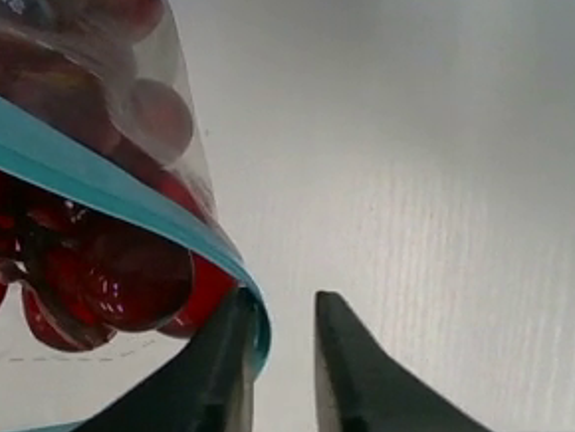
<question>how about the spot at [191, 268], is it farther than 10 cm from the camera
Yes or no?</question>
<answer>Yes</answer>
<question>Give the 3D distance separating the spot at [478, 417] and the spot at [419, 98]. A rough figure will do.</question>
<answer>~11 cm</answer>
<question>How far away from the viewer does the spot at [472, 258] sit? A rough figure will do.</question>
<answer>~25 cm</answer>
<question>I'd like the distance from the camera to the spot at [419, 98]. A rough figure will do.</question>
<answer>~25 cm</answer>
